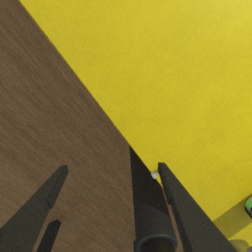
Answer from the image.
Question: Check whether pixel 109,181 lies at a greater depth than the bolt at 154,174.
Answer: Yes.

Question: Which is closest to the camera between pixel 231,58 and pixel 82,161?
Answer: Pixel 231,58.

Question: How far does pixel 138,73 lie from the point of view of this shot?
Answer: 18.0 cm.

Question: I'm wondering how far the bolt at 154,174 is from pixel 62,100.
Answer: 93.6 cm.

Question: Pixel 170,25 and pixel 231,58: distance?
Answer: 8.3 cm.

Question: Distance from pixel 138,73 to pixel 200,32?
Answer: 7.9 cm.

